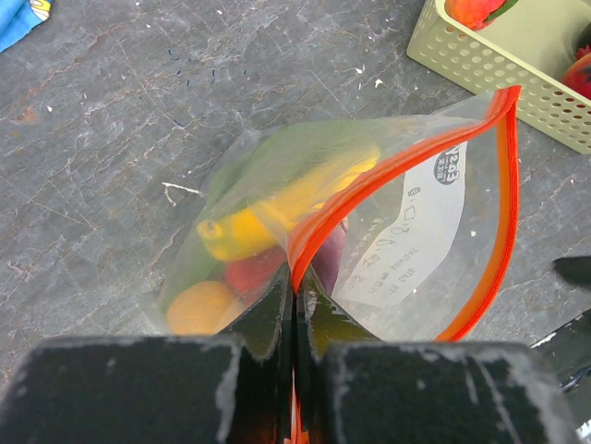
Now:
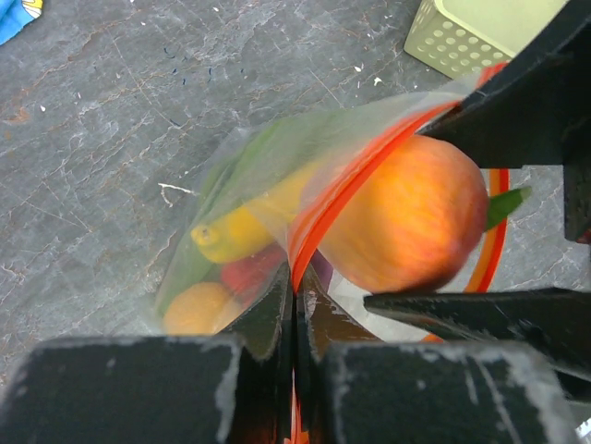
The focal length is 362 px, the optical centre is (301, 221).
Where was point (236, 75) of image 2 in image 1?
[239, 76]
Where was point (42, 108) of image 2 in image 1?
[49, 108]
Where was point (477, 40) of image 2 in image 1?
[479, 44]
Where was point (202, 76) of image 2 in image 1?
[206, 77]
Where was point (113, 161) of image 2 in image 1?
[117, 160]
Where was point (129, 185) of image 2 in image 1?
[133, 184]
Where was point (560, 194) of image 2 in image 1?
[560, 195]
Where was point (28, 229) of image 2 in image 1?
[34, 227]
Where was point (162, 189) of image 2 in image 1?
[166, 188]
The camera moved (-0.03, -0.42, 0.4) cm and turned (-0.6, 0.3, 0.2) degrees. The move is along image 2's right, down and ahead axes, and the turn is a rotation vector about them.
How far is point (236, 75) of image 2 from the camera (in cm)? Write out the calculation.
Match in image 1: (239, 76)
Lens distortion: small
With the camera's turn undone = (239, 76) rotated by (0.6, -0.3, -0.2) degrees = (236, 72)
Shift in y = 72 - 75 = -3 px, too small to triangulate
Depth by eye ≈ 36.4 cm
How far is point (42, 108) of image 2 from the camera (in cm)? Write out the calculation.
Match in image 1: (49, 108)
Lens distortion: small
With the camera's turn undone = (49, 108) rotated by (0.6, -0.3, -0.2) degrees = (45, 104)
Shift in y = 104 - 108 = -4 px, too small to triangulate
Depth by eye ≈ 32.6 cm
